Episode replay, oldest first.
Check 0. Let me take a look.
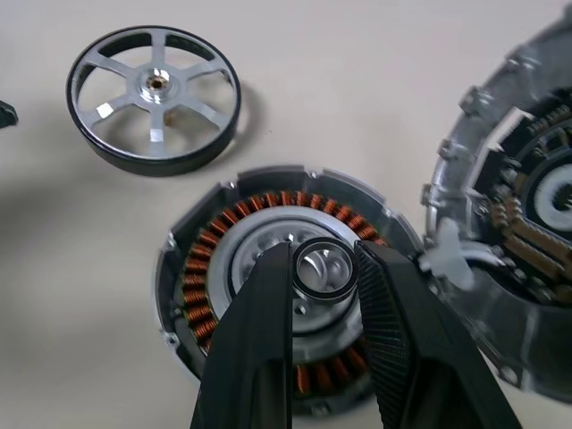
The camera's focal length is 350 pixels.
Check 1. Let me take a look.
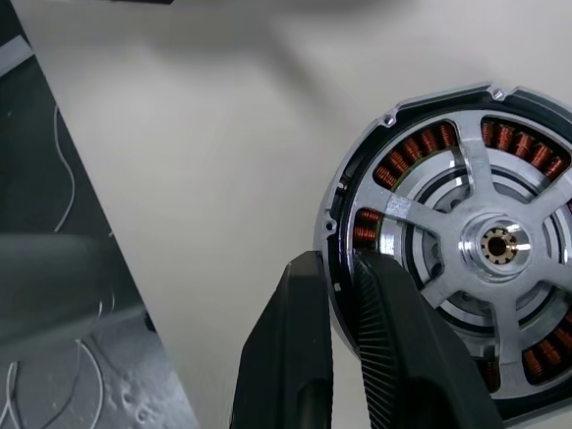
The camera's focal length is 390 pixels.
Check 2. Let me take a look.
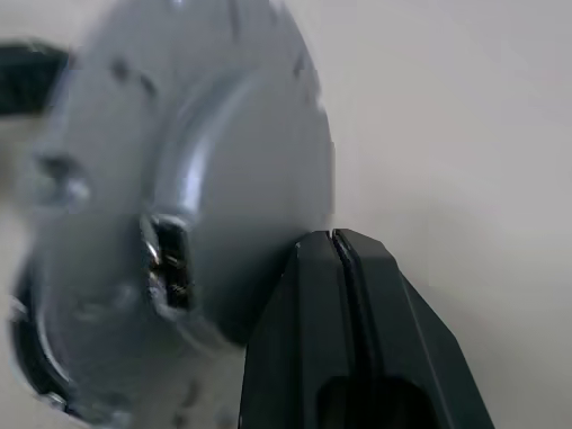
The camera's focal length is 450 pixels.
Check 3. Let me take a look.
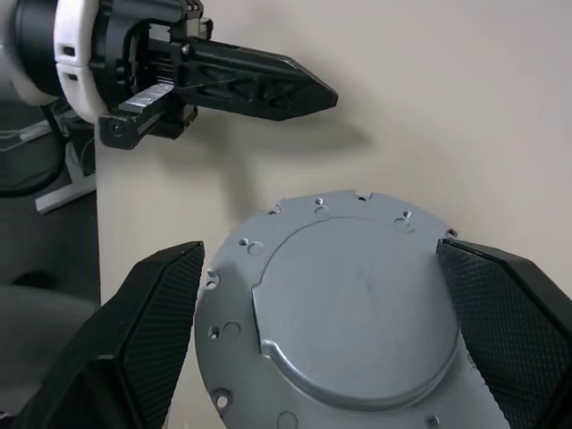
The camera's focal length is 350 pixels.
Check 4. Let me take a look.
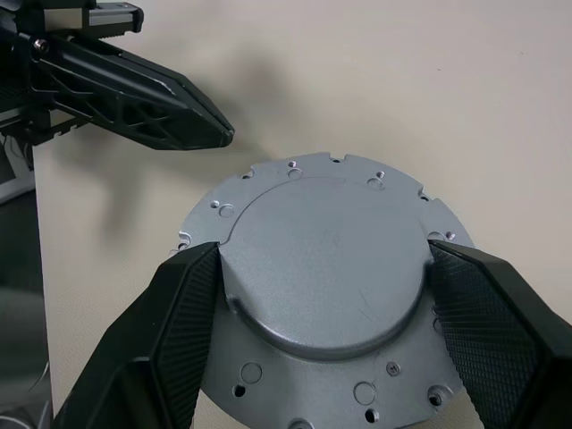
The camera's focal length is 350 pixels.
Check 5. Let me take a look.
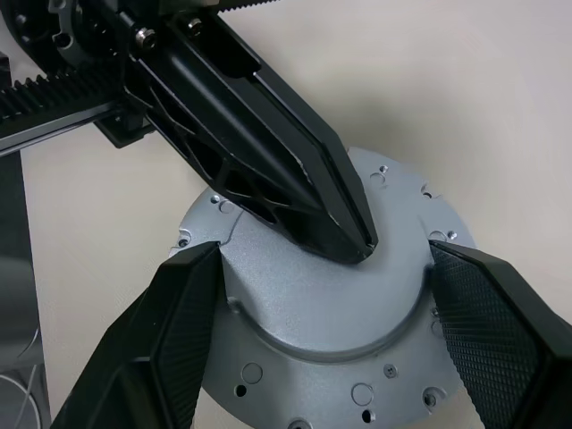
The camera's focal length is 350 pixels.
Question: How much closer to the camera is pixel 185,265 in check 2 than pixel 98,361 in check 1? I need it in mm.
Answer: 739 millimeters

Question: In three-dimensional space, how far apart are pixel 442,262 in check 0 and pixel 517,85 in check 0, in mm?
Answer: 57 millimeters

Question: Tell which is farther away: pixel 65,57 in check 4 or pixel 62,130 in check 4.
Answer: pixel 62,130 in check 4

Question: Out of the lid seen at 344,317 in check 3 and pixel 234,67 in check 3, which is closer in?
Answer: the lid seen at 344,317 in check 3

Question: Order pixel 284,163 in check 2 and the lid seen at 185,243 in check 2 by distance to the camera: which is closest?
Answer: the lid seen at 185,243 in check 2

